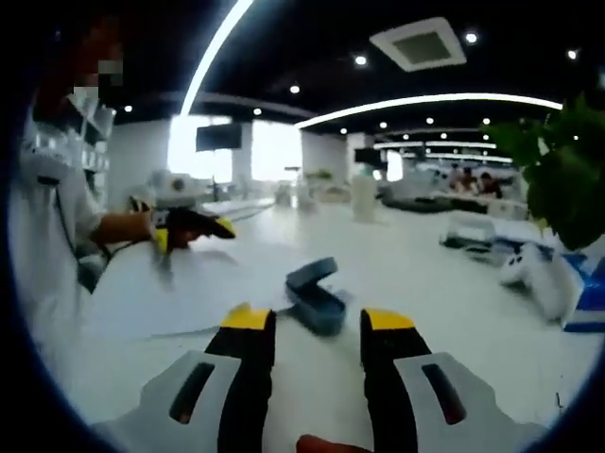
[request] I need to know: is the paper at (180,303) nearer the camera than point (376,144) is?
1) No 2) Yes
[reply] 2) Yes
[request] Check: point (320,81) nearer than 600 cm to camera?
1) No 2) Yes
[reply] 2) Yes
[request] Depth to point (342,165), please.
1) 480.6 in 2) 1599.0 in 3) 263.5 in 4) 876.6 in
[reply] 3) 263.5 in
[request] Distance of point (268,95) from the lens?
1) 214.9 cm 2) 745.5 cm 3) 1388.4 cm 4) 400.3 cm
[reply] 4) 400.3 cm
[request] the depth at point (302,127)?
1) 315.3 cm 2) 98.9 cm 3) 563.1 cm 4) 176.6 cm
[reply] 3) 563.1 cm
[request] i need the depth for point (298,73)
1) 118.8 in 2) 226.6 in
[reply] 1) 118.8 in
